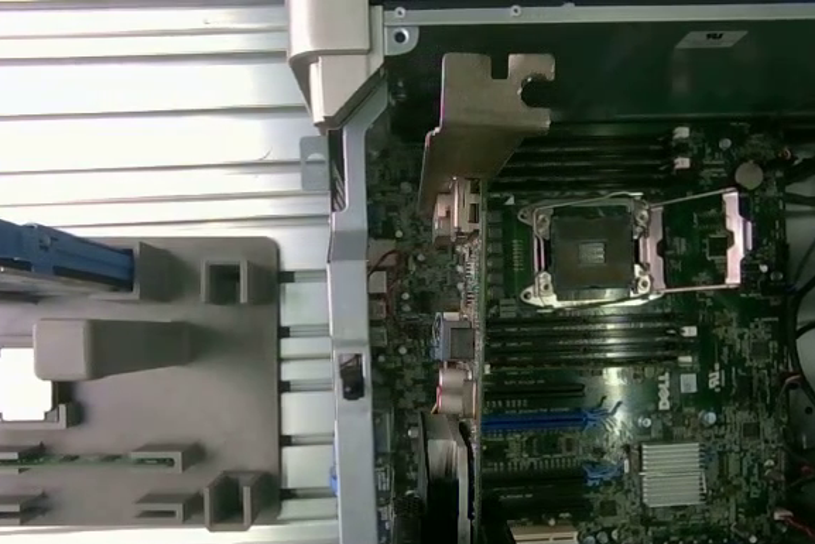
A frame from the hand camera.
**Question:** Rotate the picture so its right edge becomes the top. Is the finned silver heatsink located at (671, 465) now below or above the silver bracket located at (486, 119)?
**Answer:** above

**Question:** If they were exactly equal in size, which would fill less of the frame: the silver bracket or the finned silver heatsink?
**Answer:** the finned silver heatsink

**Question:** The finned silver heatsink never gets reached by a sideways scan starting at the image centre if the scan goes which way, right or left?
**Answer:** left

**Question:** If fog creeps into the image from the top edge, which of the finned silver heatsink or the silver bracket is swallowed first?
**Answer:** the silver bracket

